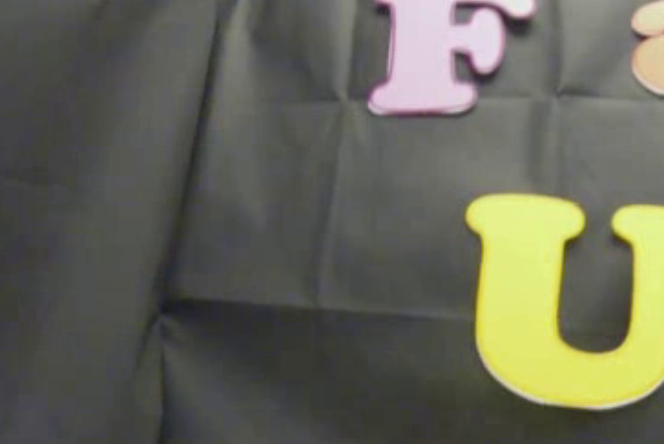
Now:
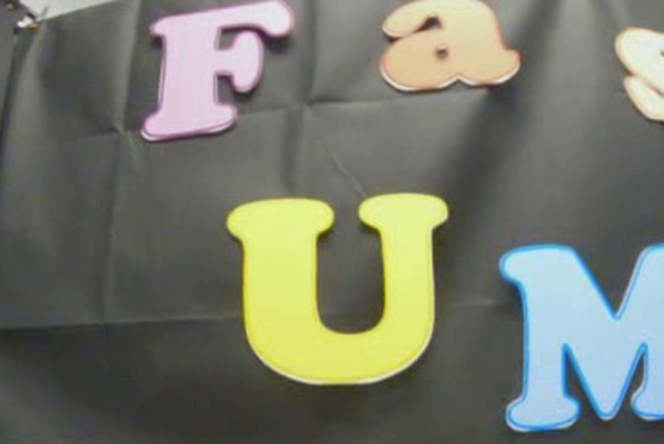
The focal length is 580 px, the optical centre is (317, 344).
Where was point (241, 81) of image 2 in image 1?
[481, 62]
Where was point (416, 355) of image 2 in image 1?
[655, 384]
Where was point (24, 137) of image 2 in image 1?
[235, 98]
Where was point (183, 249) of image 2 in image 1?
[412, 238]
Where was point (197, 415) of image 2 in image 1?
[411, 422]
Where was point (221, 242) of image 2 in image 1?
[458, 235]
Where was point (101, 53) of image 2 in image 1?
[318, 17]
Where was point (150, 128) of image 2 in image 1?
[378, 101]
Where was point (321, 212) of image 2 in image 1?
[572, 216]
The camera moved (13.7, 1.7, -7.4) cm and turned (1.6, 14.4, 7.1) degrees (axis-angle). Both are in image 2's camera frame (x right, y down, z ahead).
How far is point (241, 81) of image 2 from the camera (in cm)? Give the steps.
Same point in image 1: (481, 62)
Lens distortion: too large to triangulate
Estimated depth ≈ 96.4 cm
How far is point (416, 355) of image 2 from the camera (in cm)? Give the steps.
Same point in image 1: (655, 384)
Lens distortion: too large to triangulate
Estimated depth ≈ 90.0 cm
